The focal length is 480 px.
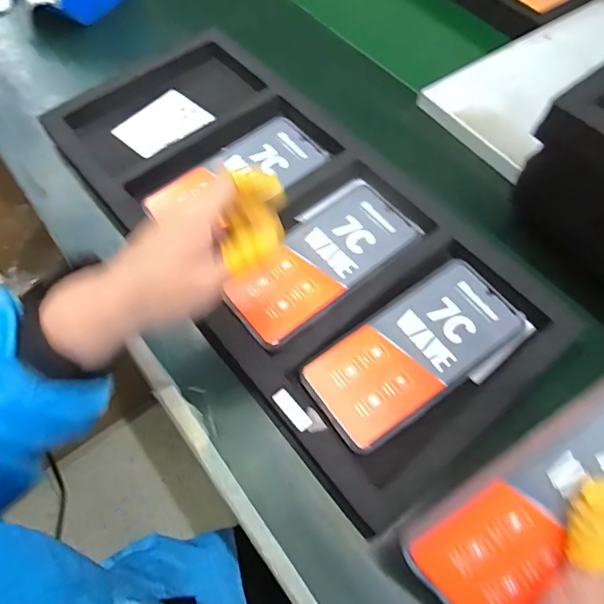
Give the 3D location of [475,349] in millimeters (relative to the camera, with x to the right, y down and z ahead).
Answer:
(129, 35, 361)

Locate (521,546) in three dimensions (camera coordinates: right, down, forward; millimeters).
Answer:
(114, 127, 251)

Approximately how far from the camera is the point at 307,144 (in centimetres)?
46.2

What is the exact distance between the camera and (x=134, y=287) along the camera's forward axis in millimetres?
279

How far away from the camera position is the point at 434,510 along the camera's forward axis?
0.26 m

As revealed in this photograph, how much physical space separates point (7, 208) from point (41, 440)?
0.79 m

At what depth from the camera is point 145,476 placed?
3.356 ft

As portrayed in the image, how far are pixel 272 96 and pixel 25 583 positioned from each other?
1.444ft

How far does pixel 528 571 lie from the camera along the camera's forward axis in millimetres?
250

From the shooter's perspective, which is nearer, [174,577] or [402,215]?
[402,215]

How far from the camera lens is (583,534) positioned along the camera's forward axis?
0.24 metres

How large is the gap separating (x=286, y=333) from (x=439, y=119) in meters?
0.29

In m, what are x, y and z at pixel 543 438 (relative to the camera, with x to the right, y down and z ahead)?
(0.122, 0.069, 0.244)

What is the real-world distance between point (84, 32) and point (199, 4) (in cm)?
15.2

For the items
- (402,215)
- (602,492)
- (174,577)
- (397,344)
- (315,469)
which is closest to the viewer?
(602,492)

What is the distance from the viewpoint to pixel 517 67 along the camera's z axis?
1.730 ft

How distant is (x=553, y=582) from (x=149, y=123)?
503mm

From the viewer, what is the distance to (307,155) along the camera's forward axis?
1.495ft

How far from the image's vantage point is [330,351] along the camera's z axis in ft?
1.19

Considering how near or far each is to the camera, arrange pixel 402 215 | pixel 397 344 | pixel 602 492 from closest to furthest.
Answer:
pixel 602 492 → pixel 397 344 → pixel 402 215

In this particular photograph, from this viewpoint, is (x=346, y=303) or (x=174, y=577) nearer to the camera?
(x=346, y=303)

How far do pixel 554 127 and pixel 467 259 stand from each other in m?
0.11

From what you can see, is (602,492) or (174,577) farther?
(174,577)
